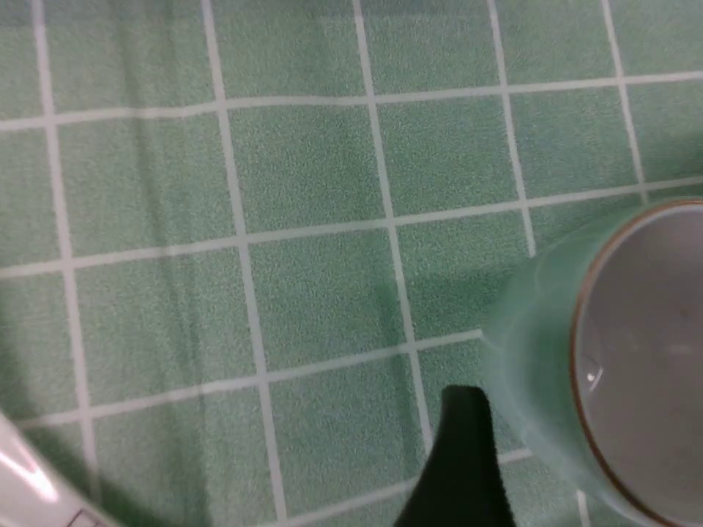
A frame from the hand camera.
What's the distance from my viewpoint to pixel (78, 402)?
Maybe 17.4 cm.

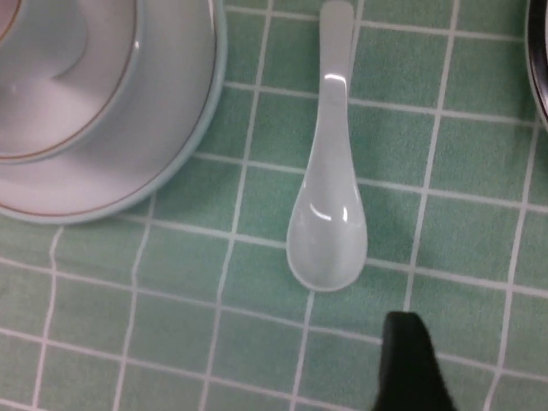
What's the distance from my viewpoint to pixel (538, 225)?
Maybe 24.4 cm.

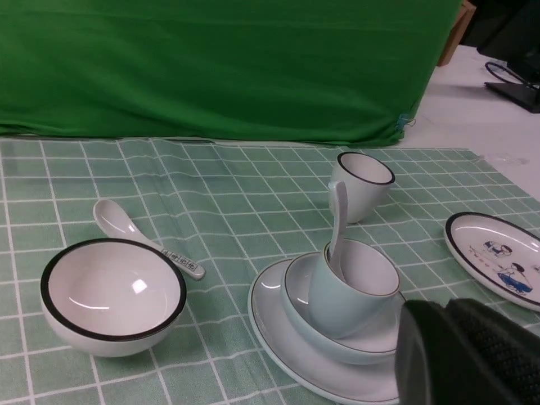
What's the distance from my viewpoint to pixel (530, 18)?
Maybe 154.8 cm.

